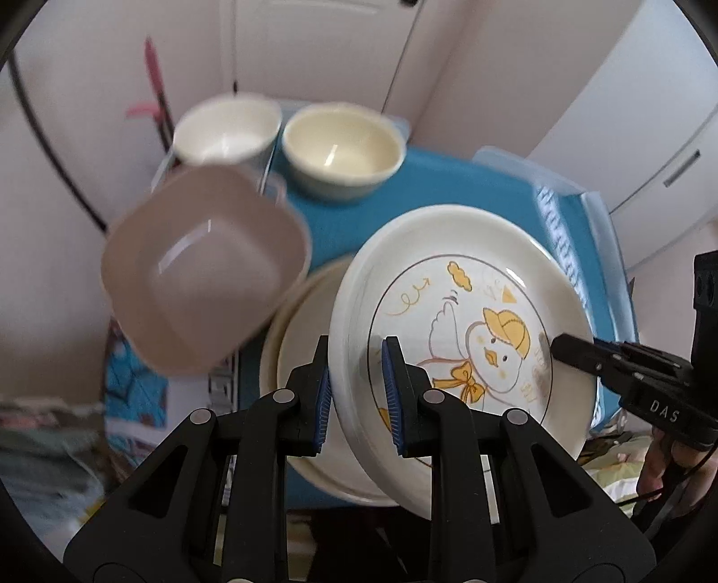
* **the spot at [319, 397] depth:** 8.7 cm
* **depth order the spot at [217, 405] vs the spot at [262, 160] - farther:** the spot at [262, 160]
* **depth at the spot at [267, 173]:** 31.5 cm
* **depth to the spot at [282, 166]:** 32.7 cm
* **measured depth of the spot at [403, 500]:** 8.6 cm
